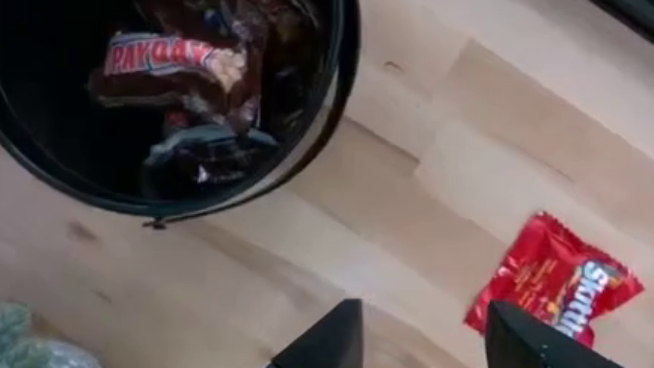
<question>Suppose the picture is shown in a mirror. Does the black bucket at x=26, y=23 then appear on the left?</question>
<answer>no</answer>
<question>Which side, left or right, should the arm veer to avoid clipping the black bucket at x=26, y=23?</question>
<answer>right</answer>
